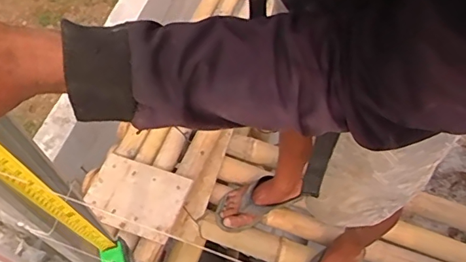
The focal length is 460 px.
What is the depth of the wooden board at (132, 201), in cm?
114.9
